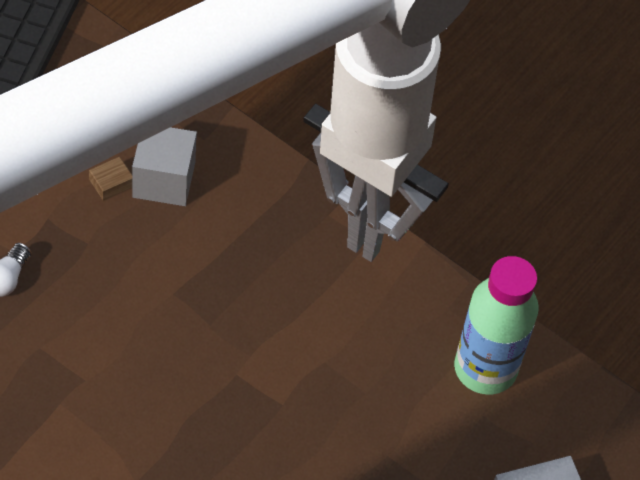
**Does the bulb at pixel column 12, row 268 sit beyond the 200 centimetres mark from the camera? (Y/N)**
N

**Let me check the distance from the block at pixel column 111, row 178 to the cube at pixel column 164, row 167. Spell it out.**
five centimetres

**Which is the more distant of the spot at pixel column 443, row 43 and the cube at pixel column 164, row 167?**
the spot at pixel column 443, row 43

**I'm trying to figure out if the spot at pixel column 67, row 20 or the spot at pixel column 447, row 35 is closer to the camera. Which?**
the spot at pixel column 67, row 20

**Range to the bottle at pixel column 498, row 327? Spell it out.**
one hundred thirty centimetres

